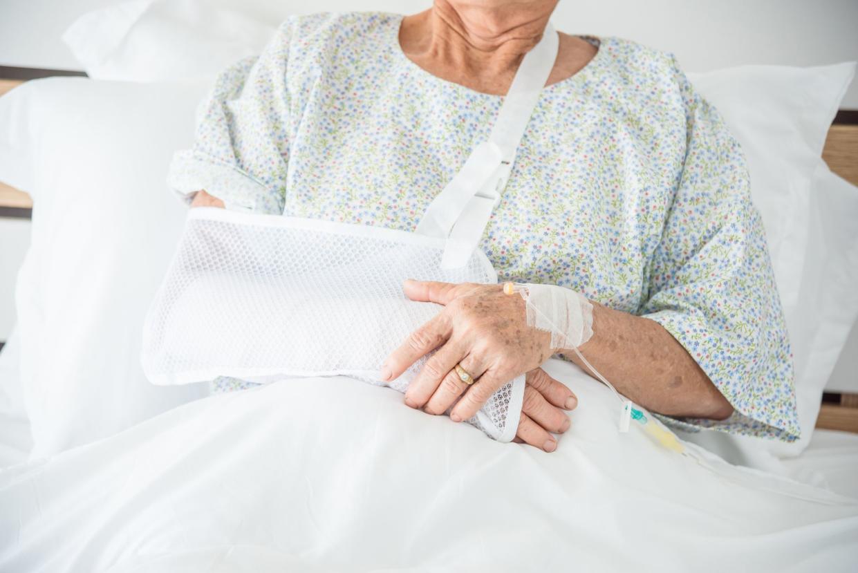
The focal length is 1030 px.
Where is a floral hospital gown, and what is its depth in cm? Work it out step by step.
Position in the image: (560, 202)
Opposite edges: (221, 74), (771, 275)
Apparent size = √((771 - 221)² + (275 - 74)²) = 586 px
Real size ≈ 57.0 cm
Distance from the camera = focal length × real size / apparent size = 1030 × 57.0 / 586 = 100.2 cm
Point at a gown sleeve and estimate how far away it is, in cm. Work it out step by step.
Position in the image: (723, 282)
Opposite edges: (675, 61), (754, 434)
Apparent size = √((754 - 675)² + (434 - 61)²) = 381 px
Real size ≈ 36.6 cm
Distance from the camera = focal length × real size / apparent size = 1030 × 36.6 / 381 = 98.9 cm
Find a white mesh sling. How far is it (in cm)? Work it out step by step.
Position in the image: (334, 278)
Opposite edges: (145, 368), (547, 80)
Apparent size = √((547 - 145)² + (368 - 80)²) = 495 px
Real size ≈ 44.6 cm
Distance from the camera = focal length × real size / apparent size = 1030 × 44.6 / 495 = 92.8 cm
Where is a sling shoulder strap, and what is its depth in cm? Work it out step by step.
Position in the image: (488, 162)
Opposite edges: (442, 267), (555, 32)
Apparent size = √((555 - 442)² + (267 - 32)²) = 261 px
Real size ≈ 24.9 cm
Distance from the camera = focal length × real size / apparent size = 1030 × 24.9 / 261 = 98.3 cm
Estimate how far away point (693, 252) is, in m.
1.006
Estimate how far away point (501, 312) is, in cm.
87.4
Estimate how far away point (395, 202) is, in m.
0.973
